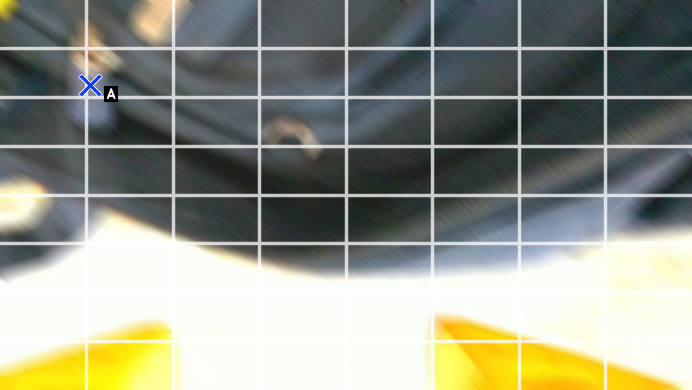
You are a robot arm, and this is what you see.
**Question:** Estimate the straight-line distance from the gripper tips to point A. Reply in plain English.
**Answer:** From the fingertips, the distance to point A comes to 100 millimeters.

